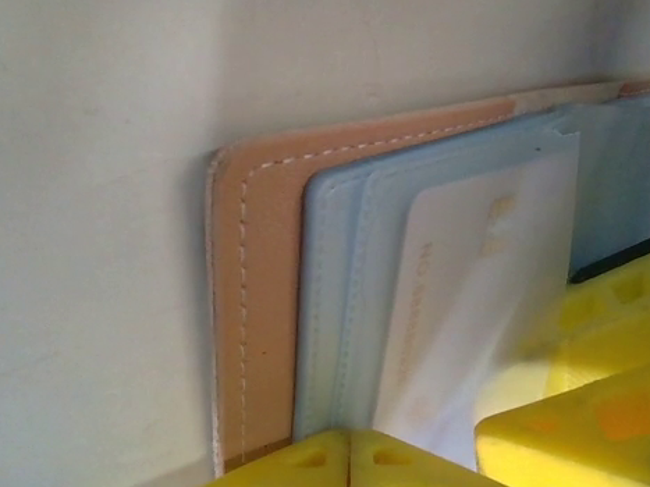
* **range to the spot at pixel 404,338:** 3.6 inches
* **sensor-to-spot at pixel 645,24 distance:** 4.9 inches
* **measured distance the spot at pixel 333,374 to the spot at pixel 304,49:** 1.9 inches
